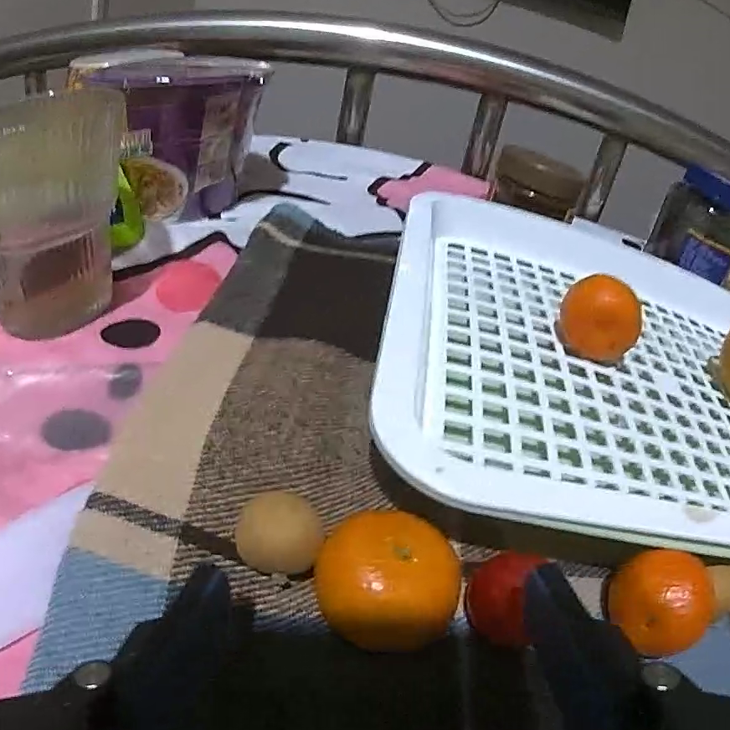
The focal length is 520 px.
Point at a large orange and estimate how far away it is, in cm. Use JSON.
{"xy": [388, 581], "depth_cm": 12.7}
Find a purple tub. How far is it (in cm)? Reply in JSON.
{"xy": [182, 112], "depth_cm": 24.8}
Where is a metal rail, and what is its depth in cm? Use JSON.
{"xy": [300, 41], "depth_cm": 40.8}
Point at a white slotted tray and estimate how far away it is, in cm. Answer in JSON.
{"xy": [408, 397], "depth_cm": 16.8}
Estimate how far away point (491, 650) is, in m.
0.147
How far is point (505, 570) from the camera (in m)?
0.141
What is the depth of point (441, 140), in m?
1.365
